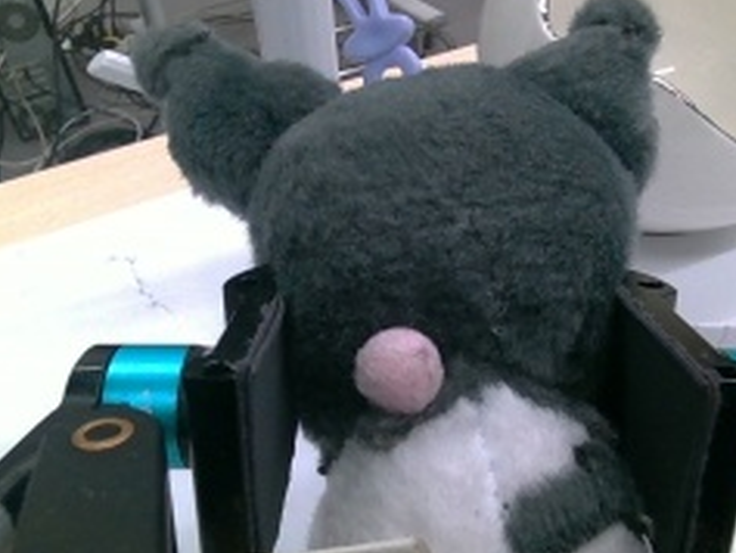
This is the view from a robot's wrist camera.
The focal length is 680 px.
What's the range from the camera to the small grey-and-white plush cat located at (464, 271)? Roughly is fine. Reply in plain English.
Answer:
The camera sees the small grey-and-white plush cat located at (464, 271) at a depth of 8 cm.
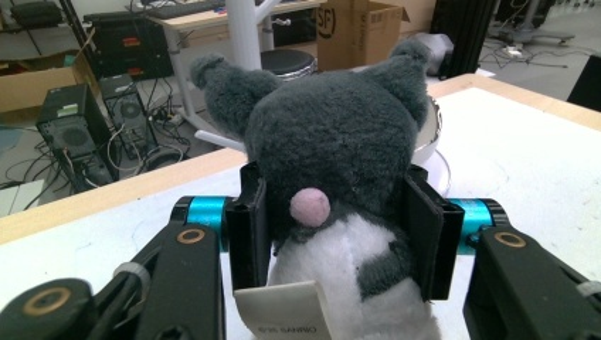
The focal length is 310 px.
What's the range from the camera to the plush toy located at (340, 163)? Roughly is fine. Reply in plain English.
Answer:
The camera sees the plush toy located at (340, 163) at a depth of 8 cm.
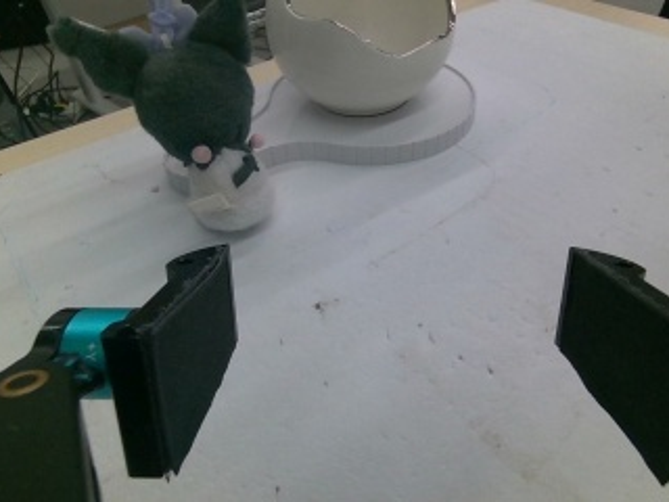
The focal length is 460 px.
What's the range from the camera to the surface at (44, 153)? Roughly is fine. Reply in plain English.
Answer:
The camera sees the surface at (44, 153) at a depth of 38 cm.
